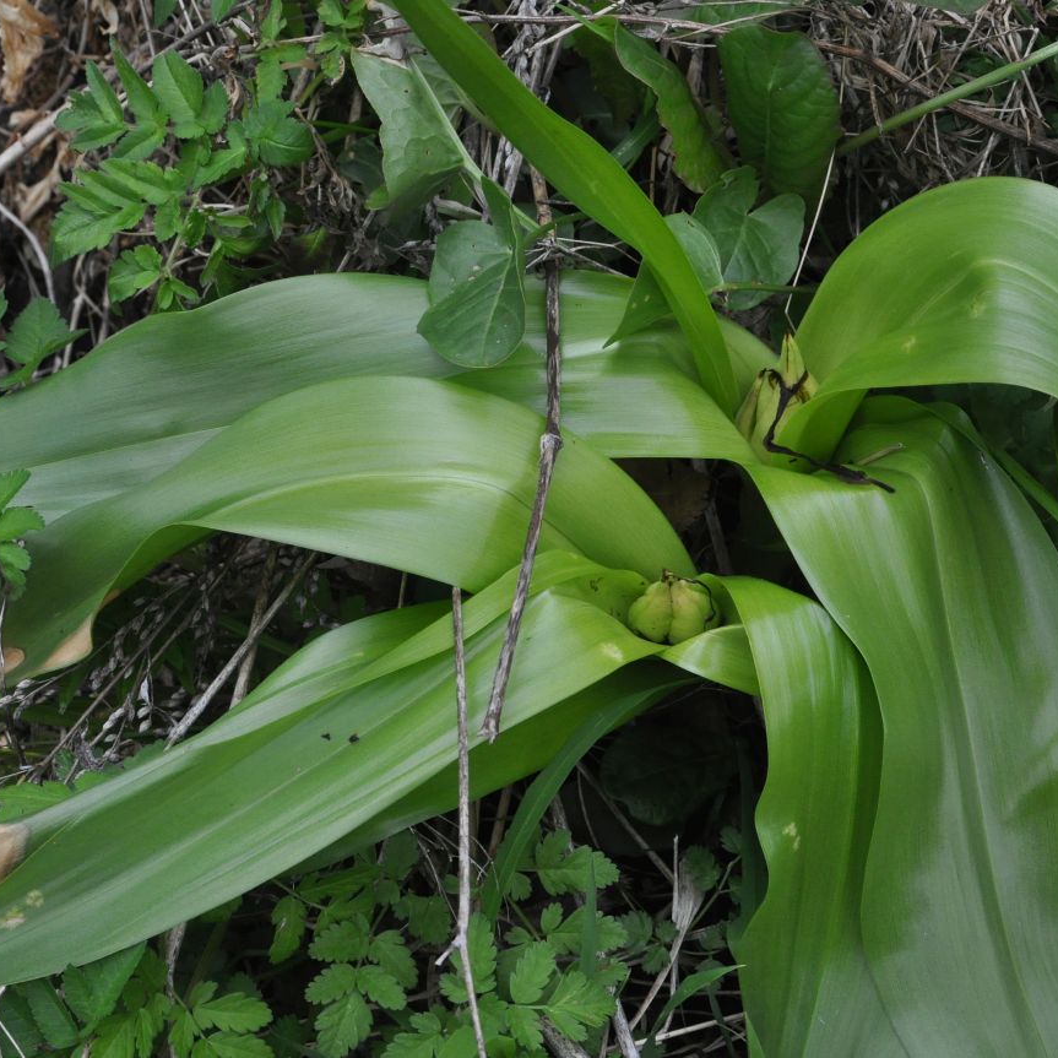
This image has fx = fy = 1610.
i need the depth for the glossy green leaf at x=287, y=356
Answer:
47.5 centimetres
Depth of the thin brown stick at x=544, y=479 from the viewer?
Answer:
43.2 centimetres
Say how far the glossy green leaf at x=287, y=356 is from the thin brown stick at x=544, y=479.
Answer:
9.4 centimetres
